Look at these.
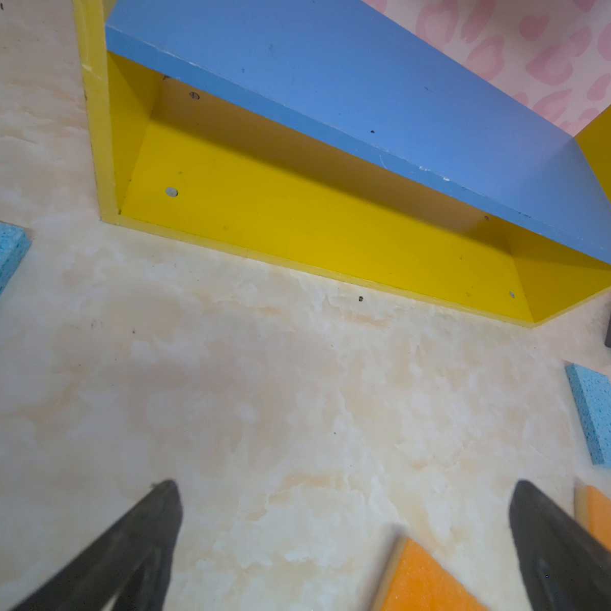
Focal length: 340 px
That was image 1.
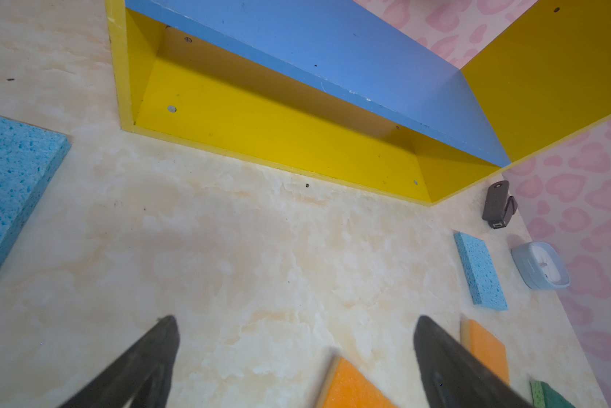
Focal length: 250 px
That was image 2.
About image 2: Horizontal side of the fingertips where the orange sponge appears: right
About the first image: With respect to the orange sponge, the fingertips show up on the left side of the frame.
